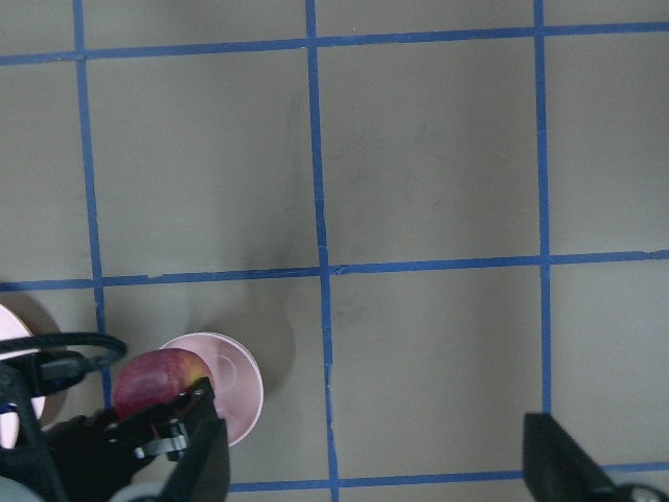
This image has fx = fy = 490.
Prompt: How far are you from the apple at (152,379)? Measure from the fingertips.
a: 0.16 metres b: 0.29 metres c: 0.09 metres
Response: b

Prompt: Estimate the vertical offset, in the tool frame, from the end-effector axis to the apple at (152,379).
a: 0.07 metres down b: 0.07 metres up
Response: a

